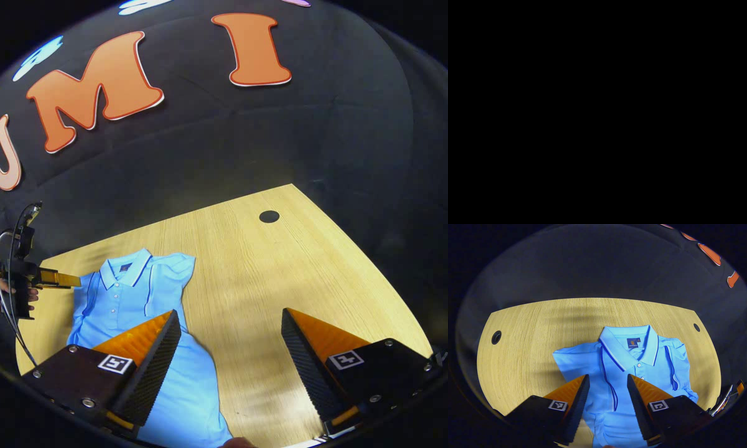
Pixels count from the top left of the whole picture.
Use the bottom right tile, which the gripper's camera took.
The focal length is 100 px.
Q: Please tell me the depth of pixel (609,312) as seen from the camera.
A: 302mm
Q: What's the z-distance of pixel (675,399) from the camera?
A: 55mm
Q: I need the actual distance from the shirt at (627,365) to pixel (627,396), not the on-screen one.
A: 83mm
